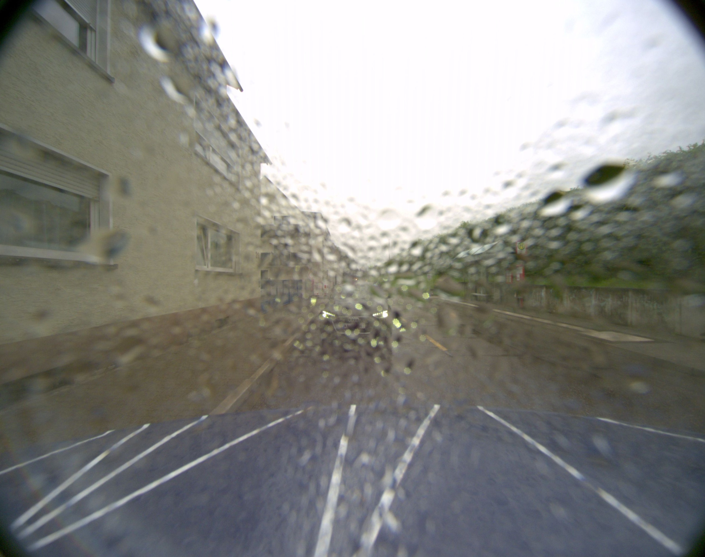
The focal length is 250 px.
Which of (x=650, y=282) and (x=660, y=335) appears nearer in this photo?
(x=660, y=335)

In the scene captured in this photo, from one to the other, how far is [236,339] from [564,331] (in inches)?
358

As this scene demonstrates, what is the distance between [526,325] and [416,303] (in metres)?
8.38

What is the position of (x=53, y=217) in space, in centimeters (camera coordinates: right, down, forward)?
(-429, -91, 353)

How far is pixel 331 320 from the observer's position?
5693 mm

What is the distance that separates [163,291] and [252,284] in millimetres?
4523

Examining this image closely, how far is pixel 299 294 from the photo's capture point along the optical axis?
1854 centimetres

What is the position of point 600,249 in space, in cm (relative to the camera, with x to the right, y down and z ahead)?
(950, -122, 953)

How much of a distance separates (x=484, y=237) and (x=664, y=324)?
40.8ft

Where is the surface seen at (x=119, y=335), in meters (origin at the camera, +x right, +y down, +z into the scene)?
(-3.76, 0.87, 3.97)

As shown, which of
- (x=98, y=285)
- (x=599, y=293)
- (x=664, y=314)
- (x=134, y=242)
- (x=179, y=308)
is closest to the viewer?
(x=98, y=285)

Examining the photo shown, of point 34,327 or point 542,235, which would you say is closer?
point 34,327

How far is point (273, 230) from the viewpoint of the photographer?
24937 mm

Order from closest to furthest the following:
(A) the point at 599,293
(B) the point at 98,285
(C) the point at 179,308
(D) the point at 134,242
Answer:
(B) the point at 98,285 < (D) the point at 134,242 < (C) the point at 179,308 < (A) the point at 599,293

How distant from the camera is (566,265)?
11318 millimetres

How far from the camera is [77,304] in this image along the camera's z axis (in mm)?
3368

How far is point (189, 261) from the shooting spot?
5748 millimetres

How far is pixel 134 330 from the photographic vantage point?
4266mm

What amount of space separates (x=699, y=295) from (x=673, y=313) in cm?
164

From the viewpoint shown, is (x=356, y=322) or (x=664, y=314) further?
(x=664, y=314)

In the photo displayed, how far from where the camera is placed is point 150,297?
4593mm

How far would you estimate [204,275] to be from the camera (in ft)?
21.7

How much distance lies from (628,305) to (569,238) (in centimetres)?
502
